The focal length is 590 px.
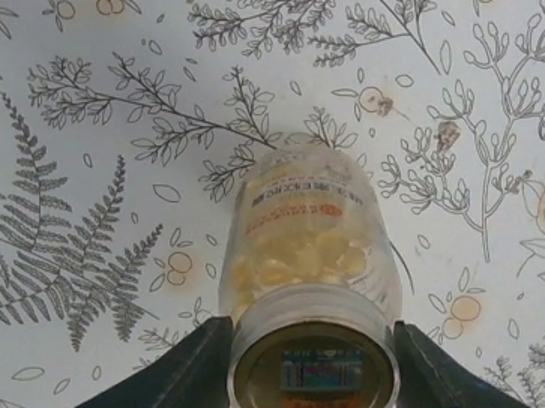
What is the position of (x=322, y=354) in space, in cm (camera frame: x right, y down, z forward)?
(1.1, 3.4, 12.9)

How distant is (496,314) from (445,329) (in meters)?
0.02

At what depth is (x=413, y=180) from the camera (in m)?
0.22

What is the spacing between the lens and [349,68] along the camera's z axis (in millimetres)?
216

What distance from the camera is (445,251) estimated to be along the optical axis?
231 mm

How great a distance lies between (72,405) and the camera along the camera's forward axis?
23.7cm

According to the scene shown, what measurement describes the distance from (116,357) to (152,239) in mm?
52

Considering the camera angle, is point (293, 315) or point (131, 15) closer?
point (293, 315)

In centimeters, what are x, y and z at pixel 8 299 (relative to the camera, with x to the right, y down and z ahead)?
(-10.0, 3.7, 22.8)

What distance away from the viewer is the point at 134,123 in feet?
0.71

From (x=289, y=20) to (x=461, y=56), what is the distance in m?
0.06

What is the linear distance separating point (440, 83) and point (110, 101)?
119 millimetres

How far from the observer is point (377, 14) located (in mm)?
212

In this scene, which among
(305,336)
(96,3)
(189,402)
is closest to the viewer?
(189,402)

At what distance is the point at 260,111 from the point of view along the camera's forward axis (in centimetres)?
21.7

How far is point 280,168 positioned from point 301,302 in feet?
0.22

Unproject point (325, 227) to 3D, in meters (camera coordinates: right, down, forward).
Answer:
(0.014, 0.006, 0.154)

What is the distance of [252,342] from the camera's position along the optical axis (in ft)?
0.42

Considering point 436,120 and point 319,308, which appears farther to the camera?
point 436,120

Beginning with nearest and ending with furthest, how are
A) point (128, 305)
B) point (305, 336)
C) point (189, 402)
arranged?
point (189, 402)
point (305, 336)
point (128, 305)

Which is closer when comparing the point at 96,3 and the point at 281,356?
the point at 281,356

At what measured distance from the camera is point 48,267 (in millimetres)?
226

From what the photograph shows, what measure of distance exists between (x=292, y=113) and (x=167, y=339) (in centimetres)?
10.1
